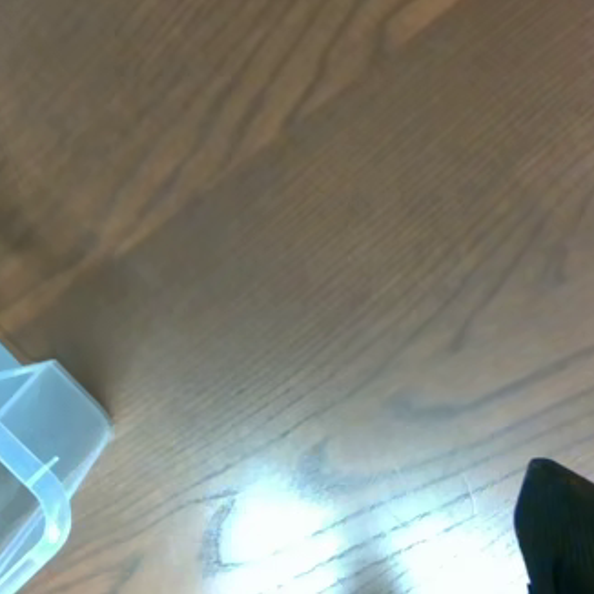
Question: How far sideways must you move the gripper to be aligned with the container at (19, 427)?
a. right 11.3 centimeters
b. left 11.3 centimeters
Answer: b

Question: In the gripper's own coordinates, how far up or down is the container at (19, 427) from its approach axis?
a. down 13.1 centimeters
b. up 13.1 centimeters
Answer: a

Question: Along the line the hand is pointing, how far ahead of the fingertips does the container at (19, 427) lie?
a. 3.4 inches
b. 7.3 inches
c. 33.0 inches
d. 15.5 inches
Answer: b

